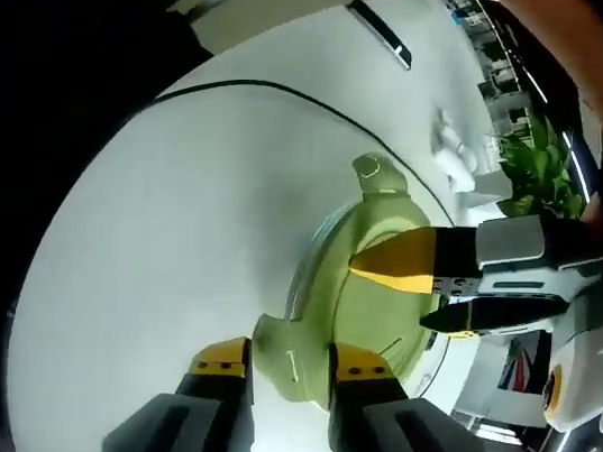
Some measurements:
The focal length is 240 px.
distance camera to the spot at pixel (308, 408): 197 millimeters
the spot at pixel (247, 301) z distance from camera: 168 millimeters
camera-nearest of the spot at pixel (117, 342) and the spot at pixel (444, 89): The spot at pixel (117, 342)
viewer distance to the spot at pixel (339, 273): 118 millimeters
